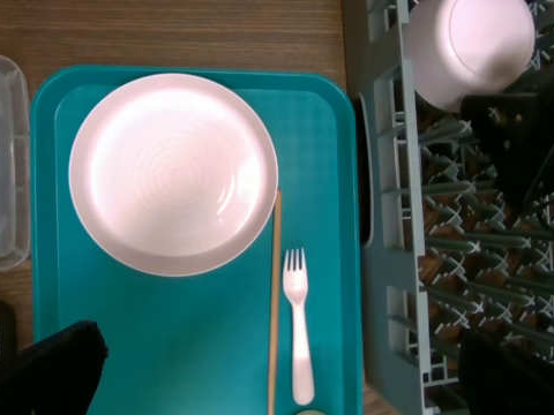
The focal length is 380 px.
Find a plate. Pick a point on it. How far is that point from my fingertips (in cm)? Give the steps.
Where the fingertips would meet: at (278, 341), depth ~ 9.5 cm
Plate: at (174, 171), depth ~ 36.0 cm
Ahead = object depth - fingertip depth = 36.0 - 9.5 = 26.5 cm
Right of the fingertips ~ -10.2 cm
Down from the fingertips ~ -7.0 cm
Total distance = sqrt(ahead**2 + right**2 + down**2) = sqrt(26.5**2 + (-10.2)**2 + (-7.0)**2) = 29.2 cm
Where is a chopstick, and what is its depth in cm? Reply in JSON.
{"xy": [277, 203], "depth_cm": 37.5}
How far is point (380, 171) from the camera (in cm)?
34.6
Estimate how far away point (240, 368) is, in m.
0.371
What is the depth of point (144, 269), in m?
0.336
